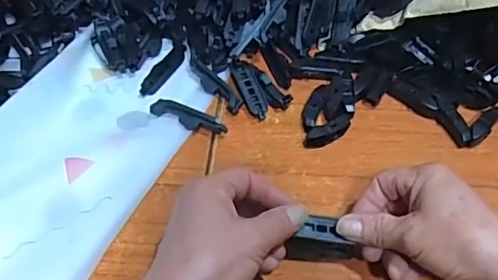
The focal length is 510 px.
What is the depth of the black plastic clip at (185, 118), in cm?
47.7
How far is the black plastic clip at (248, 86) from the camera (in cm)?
50.6
